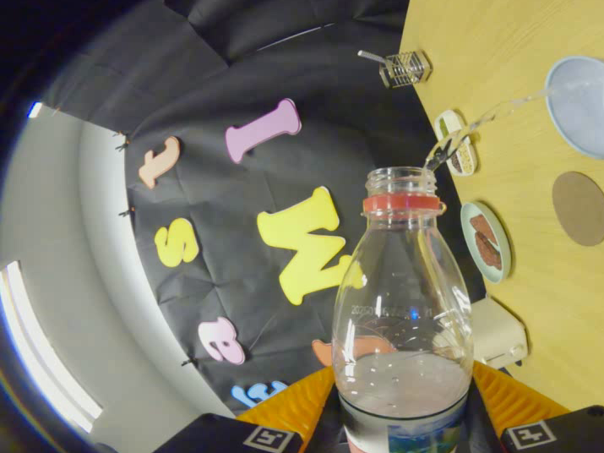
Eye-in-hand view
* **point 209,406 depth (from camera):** 128.1 centimeters
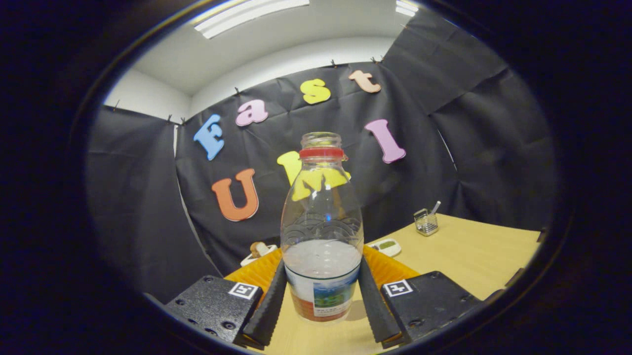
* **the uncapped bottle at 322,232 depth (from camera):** 9.4 centimeters
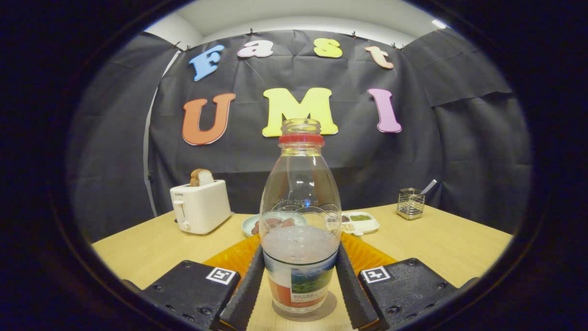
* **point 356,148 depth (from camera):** 69.1 centimeters
